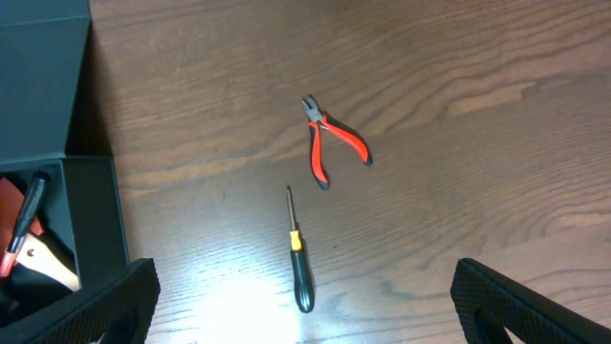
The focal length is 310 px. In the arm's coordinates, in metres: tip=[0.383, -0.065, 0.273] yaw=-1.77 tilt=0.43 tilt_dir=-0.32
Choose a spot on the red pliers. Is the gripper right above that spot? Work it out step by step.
Red pliers: at (319, 118)
Where the gripper would land: (291, 199)
Gap right in the image ≈ 0.033 m
Gap up in the image ≈ 0.096 m
Image right, in the arm's axes = (cos(yaw), sin(yaw)) = (cos(-1.77), sin(-1.77)) = (-0.198, -0.980)
Image up, in the arm's axes = (-sin(yaw), cos(yaw)) = (0.980, -0.198)
Move = gap right · image right + gap up · image up = 0.033 · (-0.198, -0.980) + 0.096 · (0.980, -0.198) = (0.088, -0.051) m
Goal = tip + move = (0.383, -0.065) + (0.088, -0.051) = (0.471, -0.116) m
Length of the move = √(0.088² + (-0.051)²) = 0.102 m
Lined up (within 0.02 m)? 0.102 ≥ 0.02, so no
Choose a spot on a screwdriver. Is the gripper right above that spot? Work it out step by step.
Screwdriver: at (304, 283)
Where the gripper would land: (291, 199)
Gap right in the image ≈ 0.016 m
Gap up in the image ≈ -0.100 m
Image right, in the arm's axes = (cos(yaw), sin(yaw)) = (cos(-1.77), sin(-1.77)) = (-0.198, -0.980)
Image up, in the arm's axes = (-sin(yaw), cos(yaw)) = (0.980, -0.198)
Move = gap right · image right + gap up · image up = 0.016 · (-0.198, -0.980) + (-0.100) · (0.980, -0.198) = (-0.101, 0.004) m
Goal = tip + move = (0.383, -0.065) + (-0.101, 0.004) = (0.282, -0.061) m
Length of the move = √((-0.101)² + 0.004²) = 0.101 m
Lined up (within 0.02 m)? 0.101 ≥ 0.02, so no
